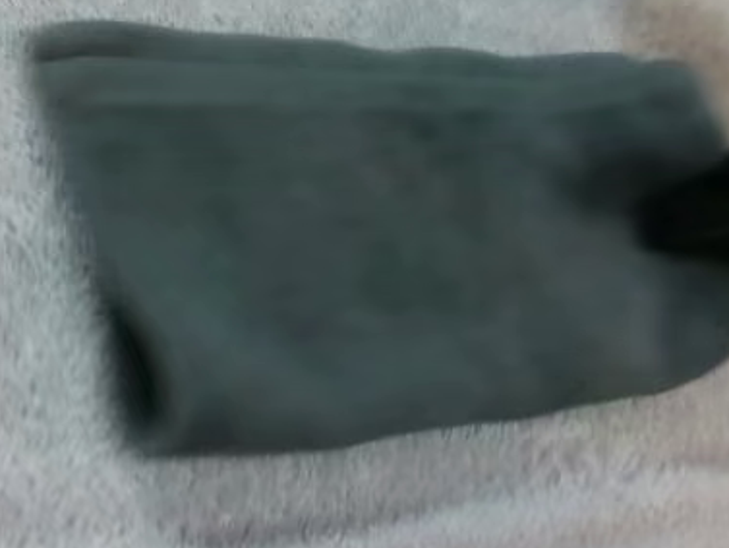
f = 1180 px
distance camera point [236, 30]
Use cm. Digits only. 38.8
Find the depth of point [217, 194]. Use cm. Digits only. 36.2
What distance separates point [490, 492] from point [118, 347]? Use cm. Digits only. 14.0
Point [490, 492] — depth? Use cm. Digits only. 39.4
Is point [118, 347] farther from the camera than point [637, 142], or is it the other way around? point [637, 142]
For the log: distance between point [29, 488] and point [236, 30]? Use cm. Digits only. 16.6
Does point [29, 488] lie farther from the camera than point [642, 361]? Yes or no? no
